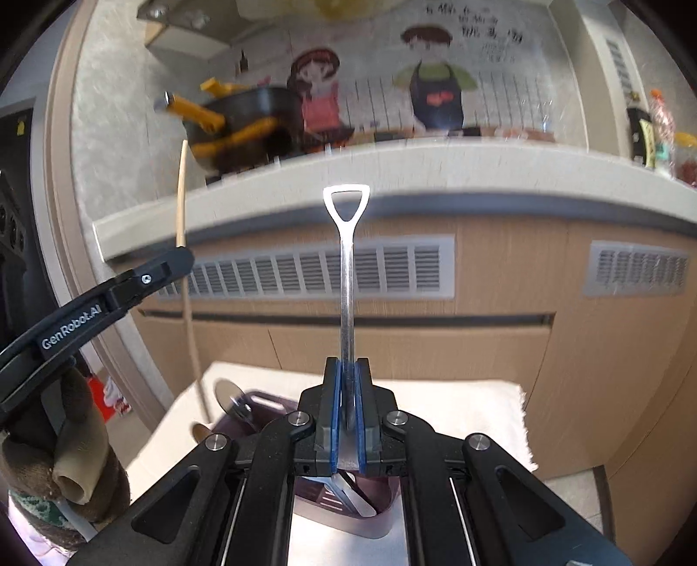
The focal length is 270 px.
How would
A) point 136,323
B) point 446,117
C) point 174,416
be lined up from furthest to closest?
point 446,117 → point 136,323 → point 174,416

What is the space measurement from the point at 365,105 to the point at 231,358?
804mm

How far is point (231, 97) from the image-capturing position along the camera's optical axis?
40.8cm

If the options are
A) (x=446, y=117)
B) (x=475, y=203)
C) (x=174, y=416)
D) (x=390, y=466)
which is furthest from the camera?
(x=446, y=117)

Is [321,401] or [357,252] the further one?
[357,252]

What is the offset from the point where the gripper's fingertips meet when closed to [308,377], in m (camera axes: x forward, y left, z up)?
(0.305, 0.066, -0.101)

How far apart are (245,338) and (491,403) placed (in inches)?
16.26

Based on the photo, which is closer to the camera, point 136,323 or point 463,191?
point 463,191

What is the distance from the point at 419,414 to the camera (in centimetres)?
32.4

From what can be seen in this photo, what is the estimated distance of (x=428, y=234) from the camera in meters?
0.292

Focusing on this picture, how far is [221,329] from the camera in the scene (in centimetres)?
46.9

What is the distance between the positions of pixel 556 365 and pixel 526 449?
0.154 metres

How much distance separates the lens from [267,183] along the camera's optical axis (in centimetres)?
29.1

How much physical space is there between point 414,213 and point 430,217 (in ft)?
0.064

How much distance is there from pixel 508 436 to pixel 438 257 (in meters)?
0.239

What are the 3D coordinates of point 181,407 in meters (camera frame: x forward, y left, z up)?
(0.386, 0.298, -0.202)

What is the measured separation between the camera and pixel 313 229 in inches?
12.93

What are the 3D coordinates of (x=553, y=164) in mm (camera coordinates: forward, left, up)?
(190, -212, 136)

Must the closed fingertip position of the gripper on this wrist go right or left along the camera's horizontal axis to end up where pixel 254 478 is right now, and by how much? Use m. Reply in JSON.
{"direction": "left", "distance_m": 0.023}

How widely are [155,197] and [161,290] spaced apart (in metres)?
0.395

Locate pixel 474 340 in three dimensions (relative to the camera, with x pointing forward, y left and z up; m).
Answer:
(0.334, -0.174, -0.061)

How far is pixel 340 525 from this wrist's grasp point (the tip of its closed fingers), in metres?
0.181

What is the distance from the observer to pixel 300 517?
21.5 cm

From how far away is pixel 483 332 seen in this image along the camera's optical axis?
1.073 feet

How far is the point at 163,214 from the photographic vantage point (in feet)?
1.162

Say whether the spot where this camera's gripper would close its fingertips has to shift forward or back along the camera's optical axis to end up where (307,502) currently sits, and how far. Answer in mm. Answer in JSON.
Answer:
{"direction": "forward", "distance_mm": 27}

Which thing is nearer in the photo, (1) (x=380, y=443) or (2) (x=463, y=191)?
(1) (x=380, y=443)
